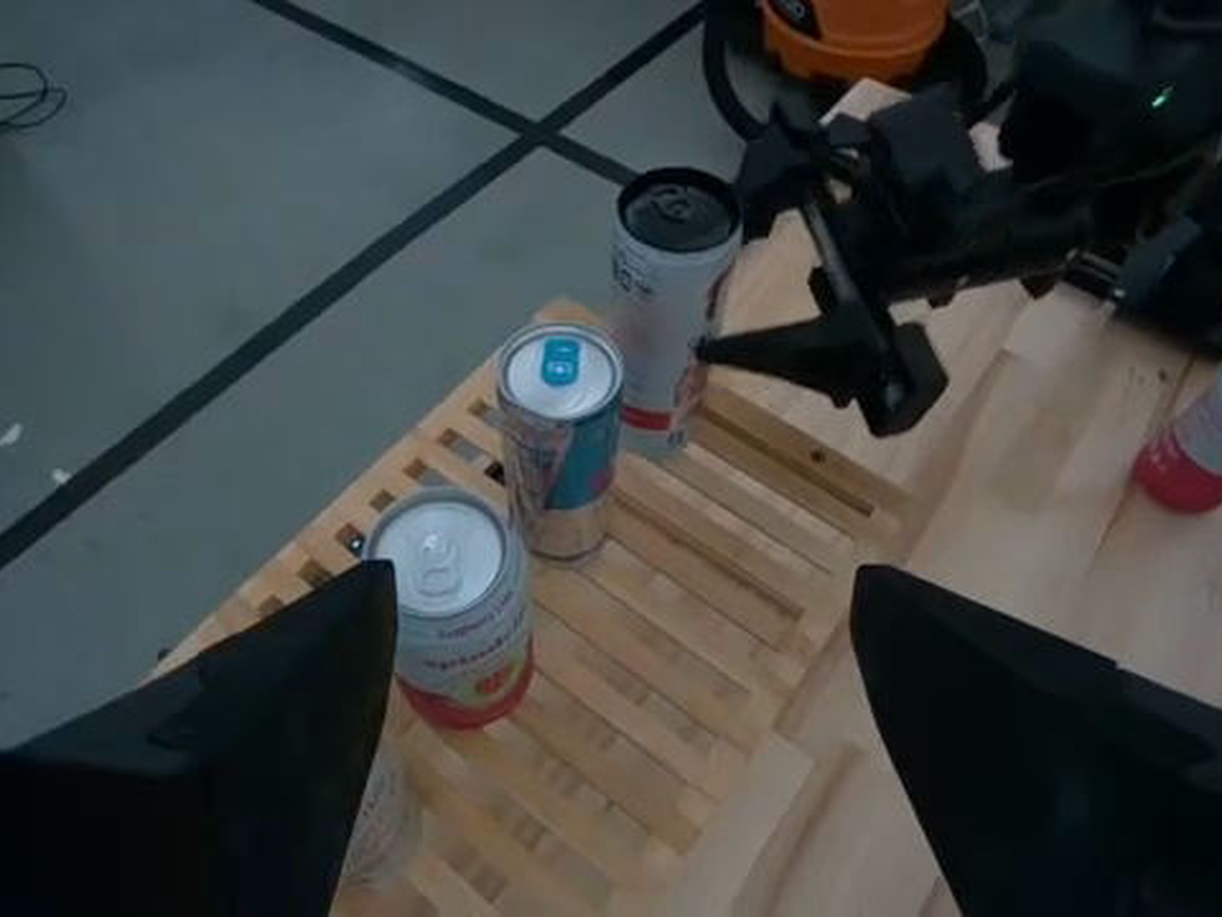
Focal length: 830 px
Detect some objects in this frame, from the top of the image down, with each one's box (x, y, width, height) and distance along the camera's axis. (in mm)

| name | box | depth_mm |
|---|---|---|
| silver and blue can | [496, 323, 128, 240] | 329 |
| wooden slatted rack | [160, 359, 751, 555] | 432 |
| white and red can | [364, 487, 168, 242] | 293 |

